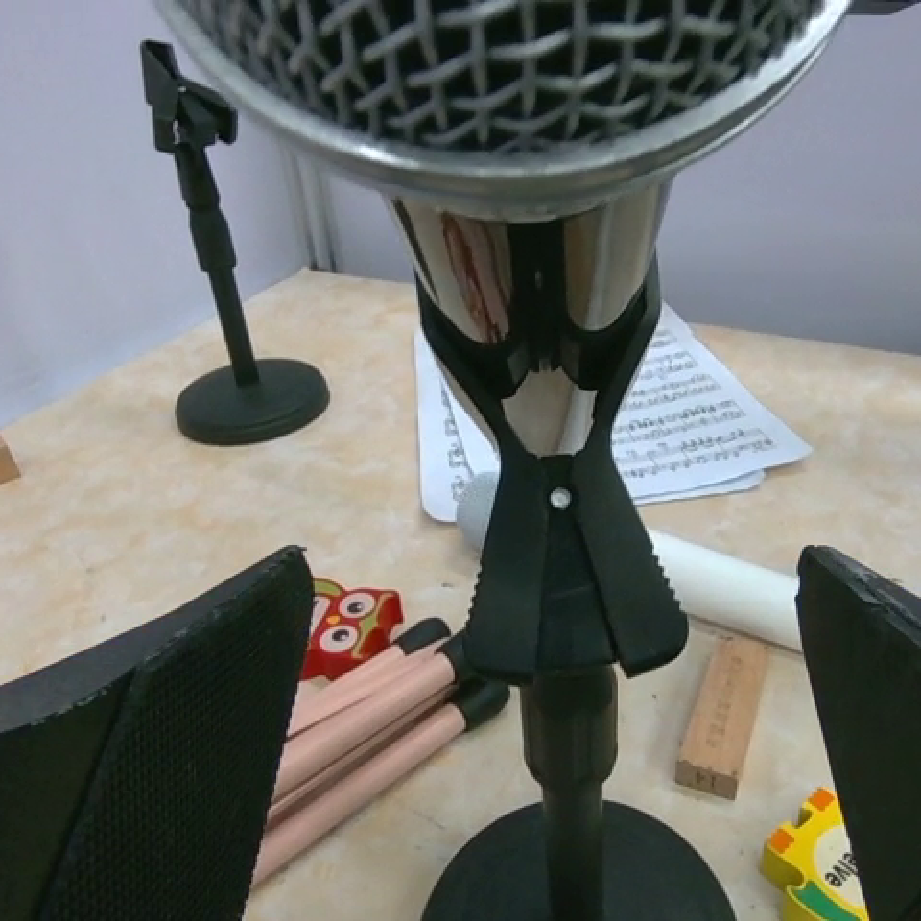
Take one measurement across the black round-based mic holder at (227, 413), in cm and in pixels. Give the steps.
Physical span ≈ 10.5 cm
Edge pixels: (177, 418), (325, 386)
Apparent span = √((325 − 177)² + (418 − 386)²) = 151 px
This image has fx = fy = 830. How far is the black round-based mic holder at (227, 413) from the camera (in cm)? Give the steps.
Distance = focal length × physical span ÷ apparent span = 830 × 10.5 ÷ 151 = 57.7 cm
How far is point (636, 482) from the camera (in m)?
0.516
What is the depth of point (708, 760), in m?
0.329
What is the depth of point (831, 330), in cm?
73.7
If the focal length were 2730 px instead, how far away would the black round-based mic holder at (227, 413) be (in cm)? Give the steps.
Distance = focal length × physical span ÷ apparent span = 2730 × 10.5 ÷ 151 = 189.8 cm
